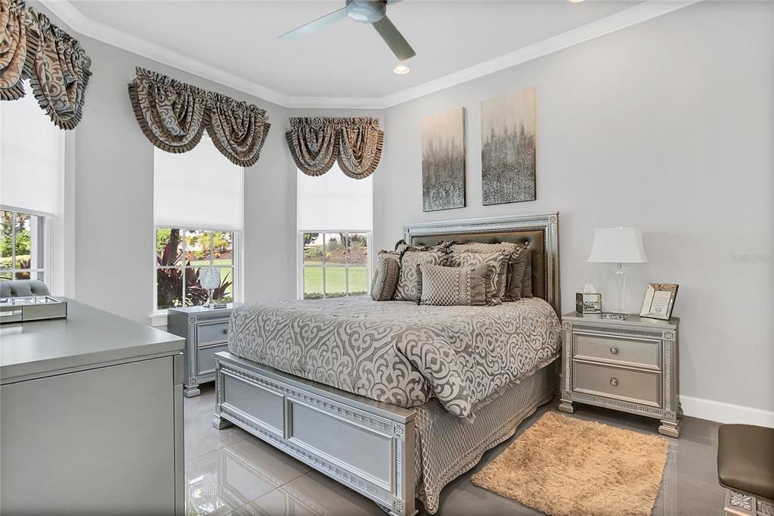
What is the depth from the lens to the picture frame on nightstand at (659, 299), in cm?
283.2
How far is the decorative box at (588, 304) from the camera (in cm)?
307.8
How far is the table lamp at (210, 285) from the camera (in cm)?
370.3
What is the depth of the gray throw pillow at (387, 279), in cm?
330.5
